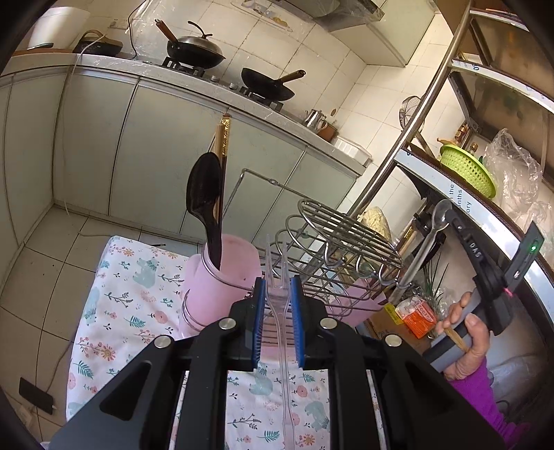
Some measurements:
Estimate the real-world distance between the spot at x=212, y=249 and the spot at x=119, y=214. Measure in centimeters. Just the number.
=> 95.1
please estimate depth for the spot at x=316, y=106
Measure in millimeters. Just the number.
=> 1325
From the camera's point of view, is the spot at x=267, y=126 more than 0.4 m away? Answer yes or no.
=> yes
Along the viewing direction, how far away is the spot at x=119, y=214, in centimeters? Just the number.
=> 82.6
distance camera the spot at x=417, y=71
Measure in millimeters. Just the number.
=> 794
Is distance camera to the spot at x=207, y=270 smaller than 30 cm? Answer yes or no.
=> yes
